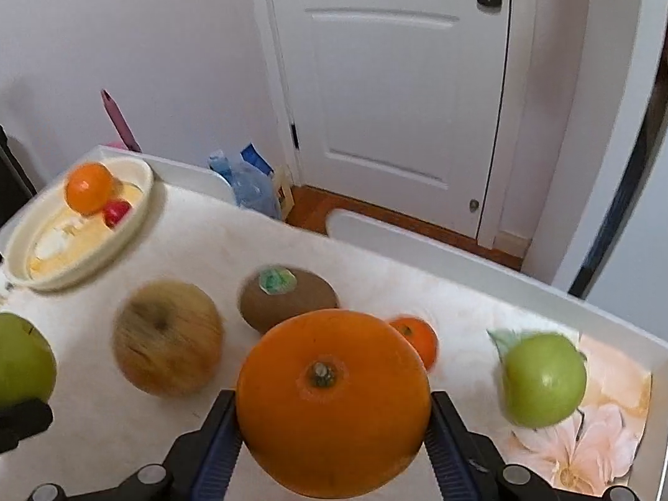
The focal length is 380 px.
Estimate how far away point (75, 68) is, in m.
0.626
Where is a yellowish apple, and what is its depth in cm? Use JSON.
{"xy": [168, 339], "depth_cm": 19.7}
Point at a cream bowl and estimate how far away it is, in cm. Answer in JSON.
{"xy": [19, 252], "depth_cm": 32.7}
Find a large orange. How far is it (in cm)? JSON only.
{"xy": [333, 404], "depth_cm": 9.2}
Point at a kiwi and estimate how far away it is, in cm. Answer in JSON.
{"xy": [288, 297], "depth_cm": 23.1}
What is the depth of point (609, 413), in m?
0.187
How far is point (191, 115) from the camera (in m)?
1.010
